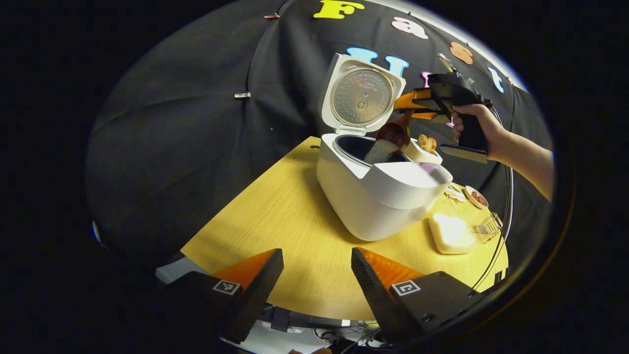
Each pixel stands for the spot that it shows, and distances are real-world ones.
[request] The spot at pixel (424, 211) from the spot at pixel (422, 238), distance?
[reply] 5.3 in
[request] What's the range from the camera to the spot at pixel (305, 198)?
[reply] 15.8 in
[request] How far is it from the spot at pixel (301, 168) over to the spot at pixel (266, 195)?
[reply] 7.2 in
